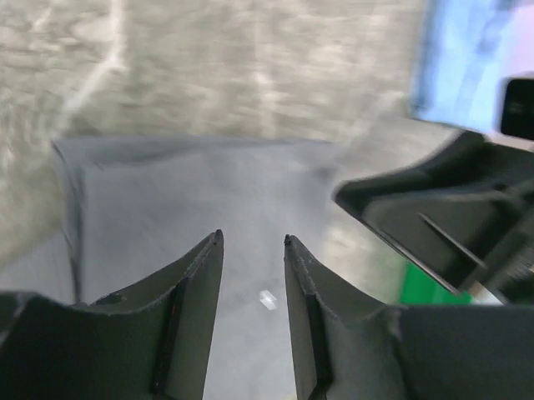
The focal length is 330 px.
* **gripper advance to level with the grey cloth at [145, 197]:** 5.2 cm
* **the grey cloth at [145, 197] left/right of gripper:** left
